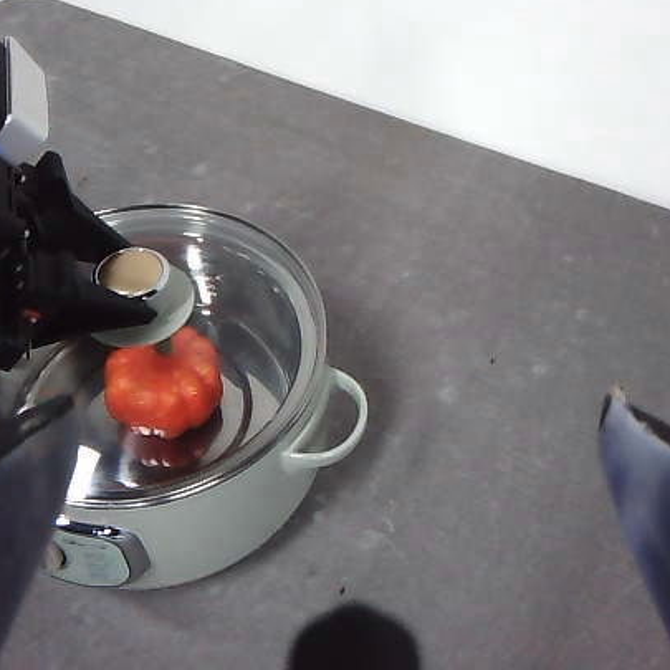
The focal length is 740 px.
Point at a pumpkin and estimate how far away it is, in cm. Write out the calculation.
Position in the image: (166, 384)
Opposite edges: (108, 408), (220, 370)
Apparent size = sqrt((220 - 108)^2 + (408 - 370)^2) = 118 px
True size: about 7.8 cm
Depth = focal length * true size / apparent size = 740 * 7.8 / 118 = 48.9 cm
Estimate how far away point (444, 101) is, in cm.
86.0
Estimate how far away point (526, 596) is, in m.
0.520
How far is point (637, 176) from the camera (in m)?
0.809
